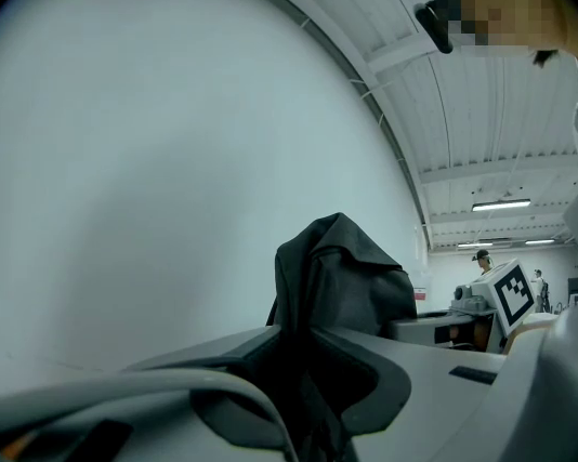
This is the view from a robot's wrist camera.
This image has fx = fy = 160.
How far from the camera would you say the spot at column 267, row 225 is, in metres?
Roughly 0.372 m.
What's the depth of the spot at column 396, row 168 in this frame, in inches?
It's about 65.2 in away.
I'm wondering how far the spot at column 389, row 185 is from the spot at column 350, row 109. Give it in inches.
About 26.6 in apart.
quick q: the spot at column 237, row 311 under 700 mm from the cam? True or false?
true
